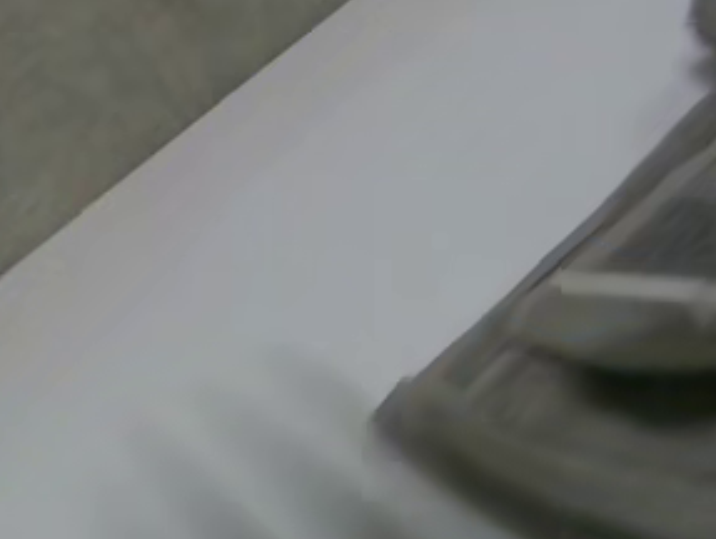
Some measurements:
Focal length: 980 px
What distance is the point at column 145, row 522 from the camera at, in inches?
about 13.3in

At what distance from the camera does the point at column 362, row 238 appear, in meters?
about 0.421m

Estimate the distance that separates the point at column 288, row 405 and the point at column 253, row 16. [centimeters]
about 43.3cm

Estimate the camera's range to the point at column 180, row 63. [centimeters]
about 69.0cm

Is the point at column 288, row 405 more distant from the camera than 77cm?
no

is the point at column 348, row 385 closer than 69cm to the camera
yes

